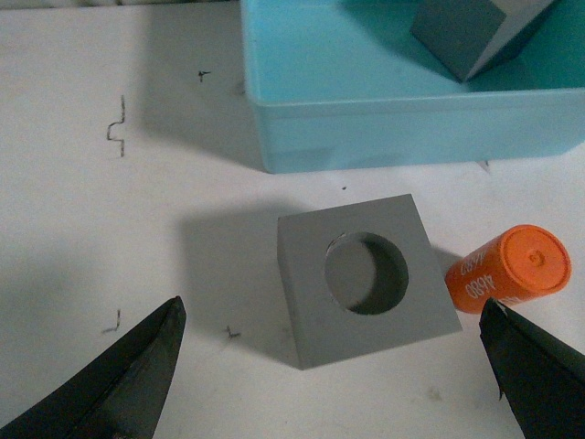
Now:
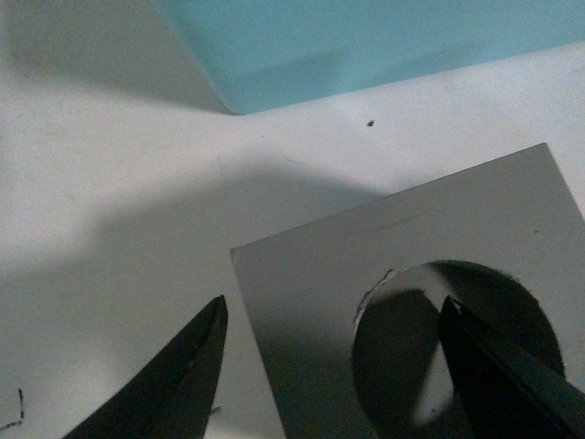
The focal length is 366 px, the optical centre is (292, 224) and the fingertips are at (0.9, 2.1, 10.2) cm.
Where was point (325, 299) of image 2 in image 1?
[315, 240]
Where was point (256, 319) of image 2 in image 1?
[286, 244]
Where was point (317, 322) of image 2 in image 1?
[311, 248]
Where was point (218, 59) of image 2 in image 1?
[273, 144]
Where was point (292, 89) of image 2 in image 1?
[303, 163]
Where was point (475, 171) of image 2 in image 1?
[381, 200]
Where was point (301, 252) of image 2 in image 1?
[307, 221]
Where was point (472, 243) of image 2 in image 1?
[377, 227]
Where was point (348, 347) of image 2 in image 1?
[323, 260]
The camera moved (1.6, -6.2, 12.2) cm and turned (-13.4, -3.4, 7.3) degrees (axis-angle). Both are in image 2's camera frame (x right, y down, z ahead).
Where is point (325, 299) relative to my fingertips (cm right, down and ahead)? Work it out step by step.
In image 1: (315, 240)
Lens distortion: small
With the camera's turn undone = (315, 240) rotated by (13.4, 3.4, -7.3) degrees = (334, 149)
Disparity in y = 149 - 299 = -150 px
Pixels from centre = 149 - 224 = -75 px
Depth = (focal length × move down - pixels from centre × move ahead) / disparity = (366 × (-6.2) - (-75) × 12.2) / (-150) = (-2269.2 - (-915)) / (-150) = -1354.2 / (-150) = 9.0 cm
Right of the camera = (x - centre x) × depth / focal length = (325 - 292) × 9.0 / 366 = 0.8 cm
Down from the camera = (y - centre y) × depth / focal length = (299 - 224) × 9.0 / 366 = 1.8 cm
Offset = (right, down, depth) - fingertips = (0.8, 1.8, 9.0) - (0.9, 2.1, 10.2) = (-0.1, -0.3, -1.2) cm
Between the fingers? yes
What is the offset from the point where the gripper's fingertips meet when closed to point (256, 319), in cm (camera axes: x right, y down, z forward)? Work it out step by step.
In image 1: (286, 244)
Lens distortion: small
With the camera's turn undone = (286, 244) rotated by (13.4, 3.4, -7.3) degrees = (305, 157)
Disparity in y = 157 - 319 = -162 px
Pixels from centre = 157 - 224 = -67 px
Depth = (focal length × move down - pixels from centre × move ahead) / disparity = (366 × (-6.2) - (-67) × 12.2) / (-162) = (-2269.2 - (-817.4)) / (-162) = -1451.8 / (-162) = 9.0 cm
Right of the camera = (x - centre x) × depth / focal length = (256 - 292) × 9.0 / 366 = -0.9 cm
Down from the camera = (y - centre y) × depth / focal length = (319 - 224) × 9.0 / 366 = 2.3 cm
Offset = (right, down, depth) - fingertips = (-0.9, 2.3, 9.0) - (0.9, 2.1, 10.2) = (-1.8, 0.2, -1.2) cm
Between the fingers? yes
